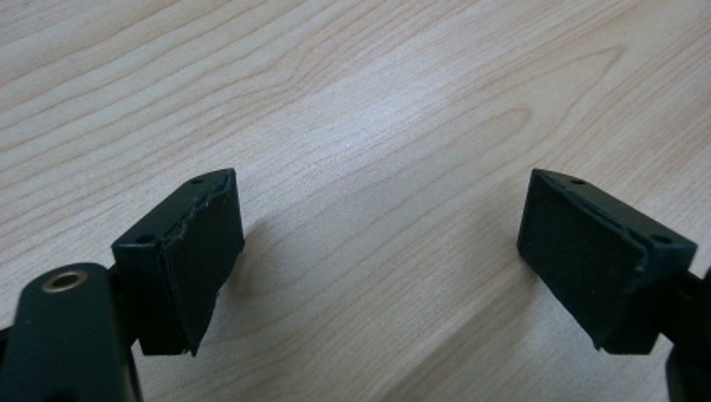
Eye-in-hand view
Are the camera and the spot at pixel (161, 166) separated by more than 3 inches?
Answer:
Yep.
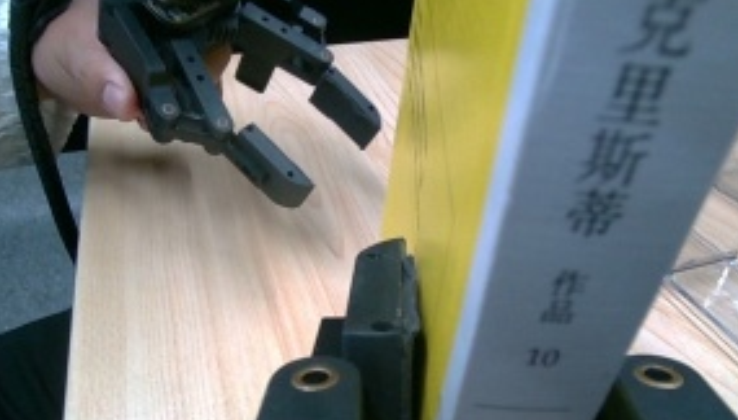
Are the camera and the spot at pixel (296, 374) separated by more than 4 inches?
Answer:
Nope.
